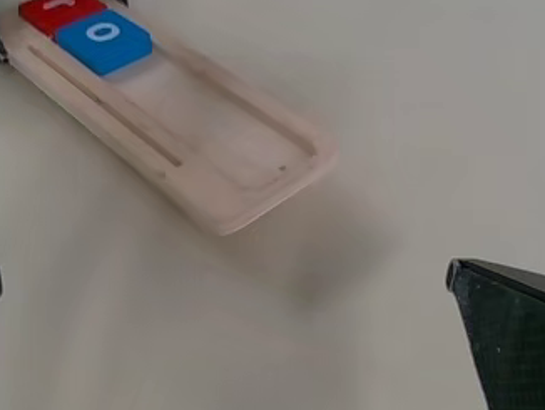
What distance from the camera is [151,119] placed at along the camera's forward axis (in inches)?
9.86

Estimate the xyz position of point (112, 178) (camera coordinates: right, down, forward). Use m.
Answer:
(-0.060, -0.010, 0.243)

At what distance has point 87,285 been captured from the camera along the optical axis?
205 mm

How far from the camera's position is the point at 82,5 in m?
0.306

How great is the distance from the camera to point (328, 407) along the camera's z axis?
18.2 cm

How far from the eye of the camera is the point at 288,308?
20.6 cm

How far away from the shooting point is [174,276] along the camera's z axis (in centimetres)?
21.1

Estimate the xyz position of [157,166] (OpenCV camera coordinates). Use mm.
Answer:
(-41, -14, 232)

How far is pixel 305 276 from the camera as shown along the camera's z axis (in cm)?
21.5

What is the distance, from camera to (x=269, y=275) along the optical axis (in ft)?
0.704

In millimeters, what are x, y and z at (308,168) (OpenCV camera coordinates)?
(12, -13, 236)

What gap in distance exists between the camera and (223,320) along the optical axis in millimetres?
201
